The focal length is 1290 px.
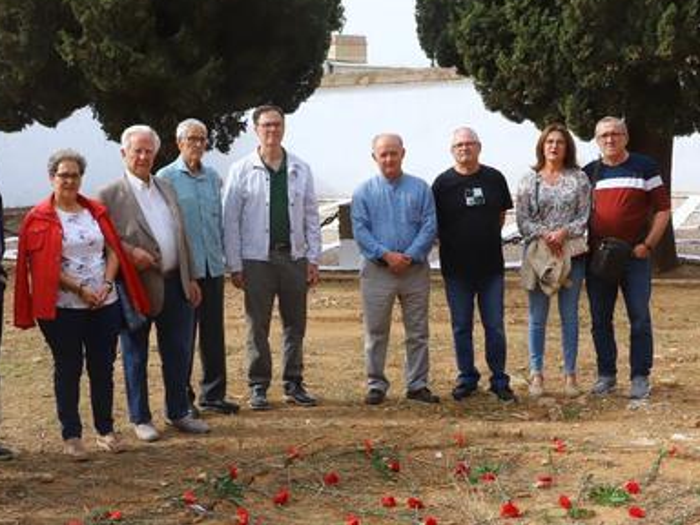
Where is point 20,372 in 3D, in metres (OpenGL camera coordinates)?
(-2.18, -0.73, -8.43)

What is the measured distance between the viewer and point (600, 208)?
7073 mm

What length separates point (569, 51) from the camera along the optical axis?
462 inches

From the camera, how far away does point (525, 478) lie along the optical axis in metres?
5.70

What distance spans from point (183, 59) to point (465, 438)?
289 inches

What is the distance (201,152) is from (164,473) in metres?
1.82

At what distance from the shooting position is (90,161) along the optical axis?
23.2 meters

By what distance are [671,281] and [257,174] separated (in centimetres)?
627

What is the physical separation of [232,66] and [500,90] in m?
2.79

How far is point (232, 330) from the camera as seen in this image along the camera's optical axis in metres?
10.3

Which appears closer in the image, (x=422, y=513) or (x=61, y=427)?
(x=422, y=513)

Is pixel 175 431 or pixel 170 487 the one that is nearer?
pixel 170 487

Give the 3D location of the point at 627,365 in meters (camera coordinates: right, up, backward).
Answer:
(1.79, -0.67, -8.50)

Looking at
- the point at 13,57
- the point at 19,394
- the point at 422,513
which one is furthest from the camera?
the point at 13,57

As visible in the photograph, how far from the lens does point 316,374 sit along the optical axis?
8.28 m

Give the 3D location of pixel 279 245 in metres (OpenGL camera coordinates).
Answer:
(-0.39, 0.10, -7.17)

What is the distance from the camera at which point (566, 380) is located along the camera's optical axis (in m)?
7.56

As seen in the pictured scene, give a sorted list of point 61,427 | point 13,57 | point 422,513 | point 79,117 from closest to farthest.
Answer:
point 422,513, point 61,427, point 13,57, point 79,117

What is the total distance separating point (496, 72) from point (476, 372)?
18.2 ft

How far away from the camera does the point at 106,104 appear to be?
13.2 metres

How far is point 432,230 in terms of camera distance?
7.18m

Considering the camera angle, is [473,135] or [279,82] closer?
[473,135]

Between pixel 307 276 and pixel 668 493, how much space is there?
2.58m
